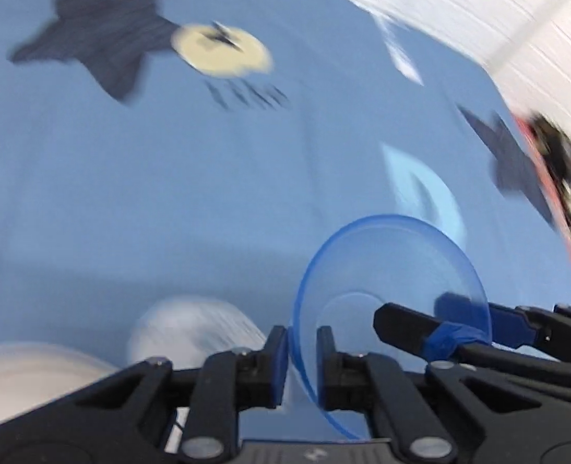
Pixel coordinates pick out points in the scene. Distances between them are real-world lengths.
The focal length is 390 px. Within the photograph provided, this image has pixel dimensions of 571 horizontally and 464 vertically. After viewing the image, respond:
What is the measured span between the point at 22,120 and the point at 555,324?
0.395 m

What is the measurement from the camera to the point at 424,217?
15.55 inches

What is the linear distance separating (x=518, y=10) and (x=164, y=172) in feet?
2.498

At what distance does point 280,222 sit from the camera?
0.321 metres

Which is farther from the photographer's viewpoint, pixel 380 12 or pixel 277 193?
pixel 380 12

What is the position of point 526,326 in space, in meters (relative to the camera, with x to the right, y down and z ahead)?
(0.112, 0.044, 0.153)

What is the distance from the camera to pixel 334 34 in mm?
515

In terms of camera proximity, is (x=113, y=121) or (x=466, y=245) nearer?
(x=113, y=121)

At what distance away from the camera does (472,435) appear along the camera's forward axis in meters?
0.062

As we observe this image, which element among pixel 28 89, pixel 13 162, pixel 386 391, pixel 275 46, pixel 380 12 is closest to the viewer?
pixel 386 391

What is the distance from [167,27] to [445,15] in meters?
0.550

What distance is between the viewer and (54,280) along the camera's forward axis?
0.749ft

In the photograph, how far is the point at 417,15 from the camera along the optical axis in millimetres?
645

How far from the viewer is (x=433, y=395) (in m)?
0.084

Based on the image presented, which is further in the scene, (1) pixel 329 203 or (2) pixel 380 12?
(2) pixel 380 12

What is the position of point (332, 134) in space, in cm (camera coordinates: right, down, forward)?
(4.9, -10.2, 39.8)

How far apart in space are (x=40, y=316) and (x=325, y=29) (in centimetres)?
50.7

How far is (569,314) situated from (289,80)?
367mm

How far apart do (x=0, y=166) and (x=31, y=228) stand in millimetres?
66

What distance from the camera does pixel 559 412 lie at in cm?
5.7

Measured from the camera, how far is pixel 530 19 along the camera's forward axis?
0.612m

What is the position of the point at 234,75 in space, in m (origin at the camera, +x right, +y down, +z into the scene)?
(-0.056, -0.165, 0.387)

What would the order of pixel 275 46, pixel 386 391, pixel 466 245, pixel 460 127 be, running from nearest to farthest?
pixel 386 391 → pixel 466 245 → pixel 275 46 → pixel 460 127
